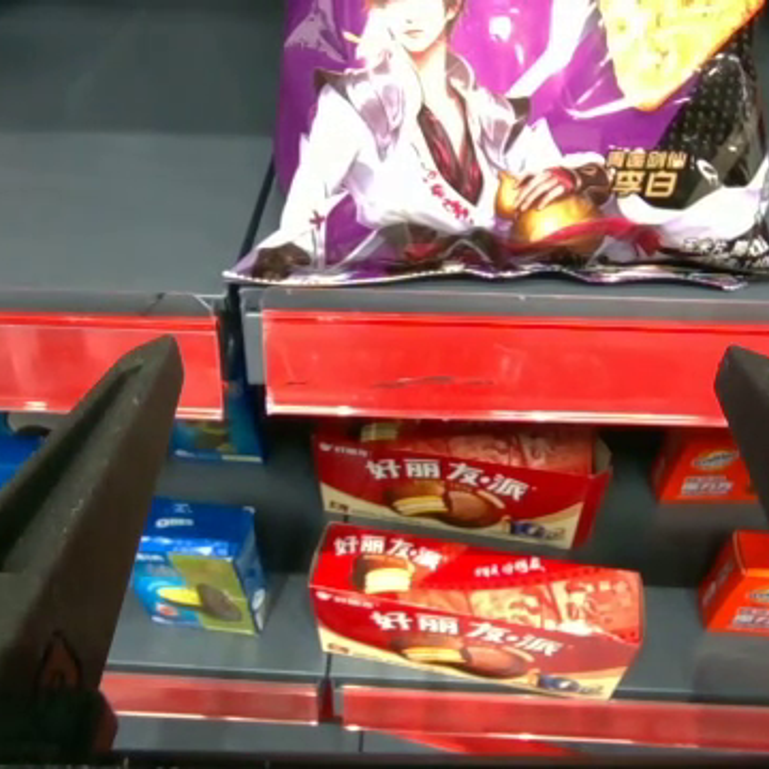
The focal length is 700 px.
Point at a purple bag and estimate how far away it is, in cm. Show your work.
Pixel: (515, 139)
Edges: (276, 145), (767, 145)
Apparent span = 767 - 276 = 491 px
Actual span ≈ 15.8 cm
Depth = focal length * actual span / apparent span = 700 * 15.8 / 491 = 22.5 cm
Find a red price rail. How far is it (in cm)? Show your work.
Pixel: (582, 366)
Edges: (676, 423), (679, 323)
Apparent span = sqrt((679 - 676)^2 + (423 - 323)^2) = 100 px
Actual span ≈ 3.7 cm
Depth = focal length * actual span / apparent span = 700 * 3.7 / 100 = 25.9 cm
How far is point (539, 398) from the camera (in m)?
0.251
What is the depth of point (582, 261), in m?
0.237
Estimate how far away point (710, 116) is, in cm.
21.0
